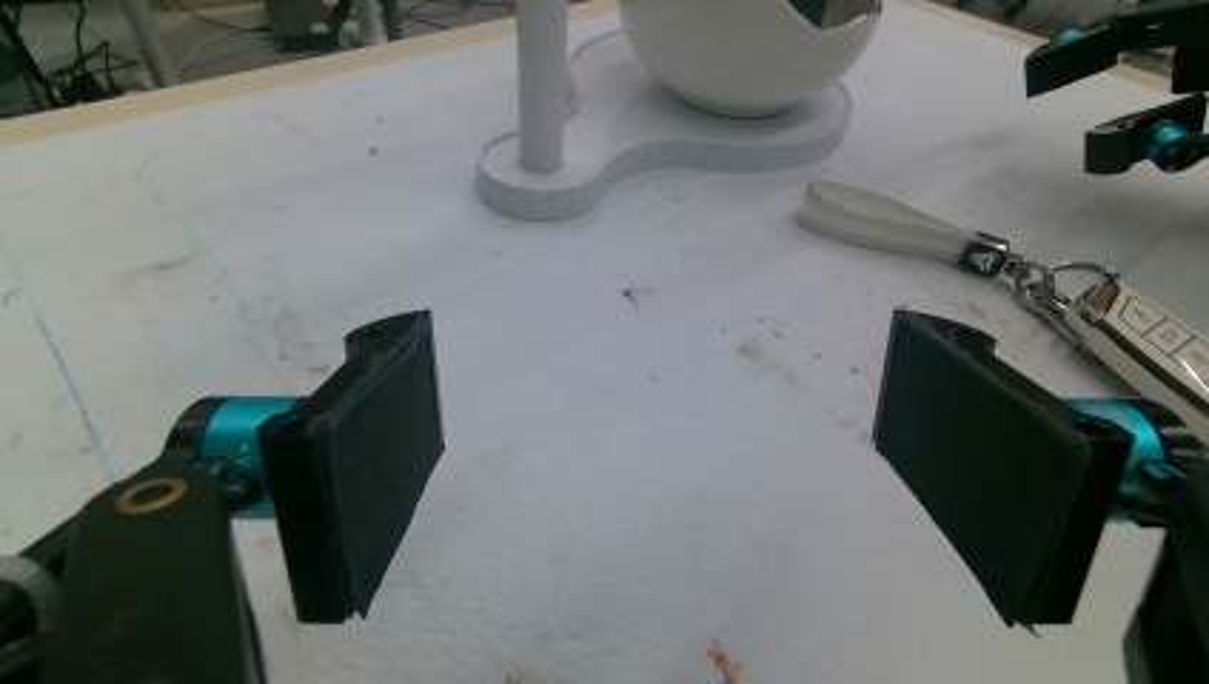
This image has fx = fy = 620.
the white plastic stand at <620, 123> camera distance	31.7 cm
